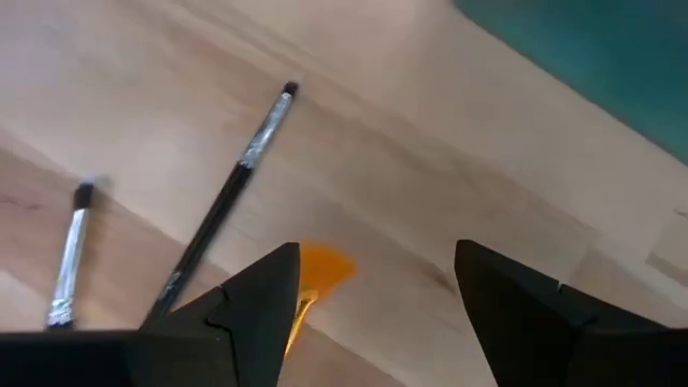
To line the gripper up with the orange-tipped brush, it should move 1.9 cm left and 1.6 cm down.
